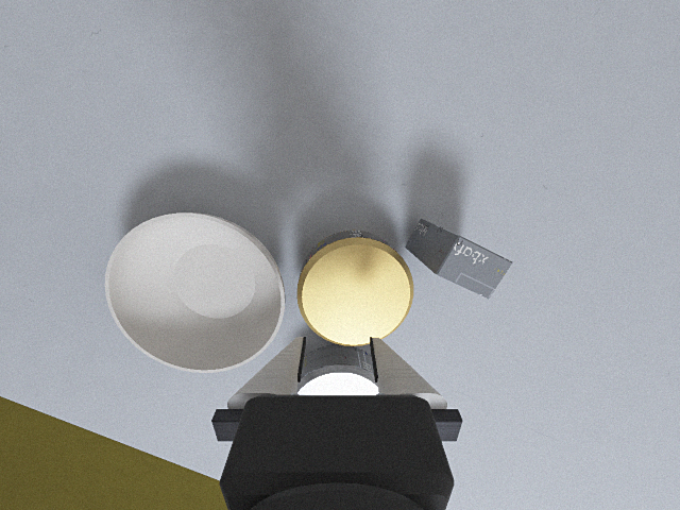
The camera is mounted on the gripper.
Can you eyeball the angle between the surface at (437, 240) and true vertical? 0 deg
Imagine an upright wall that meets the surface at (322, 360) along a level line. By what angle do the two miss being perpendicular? 90 deg
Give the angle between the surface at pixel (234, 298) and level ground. 0 deg
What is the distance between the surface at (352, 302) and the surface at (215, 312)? 0.115 metres
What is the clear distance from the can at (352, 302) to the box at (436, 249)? 0.008 metres
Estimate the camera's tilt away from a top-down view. 16 deg
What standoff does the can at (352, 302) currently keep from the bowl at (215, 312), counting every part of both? 0.008 metres
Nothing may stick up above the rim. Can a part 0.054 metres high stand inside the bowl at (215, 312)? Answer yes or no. no
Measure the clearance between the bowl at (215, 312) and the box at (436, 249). 0.095 metres
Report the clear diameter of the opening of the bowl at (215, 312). 0.113 metres
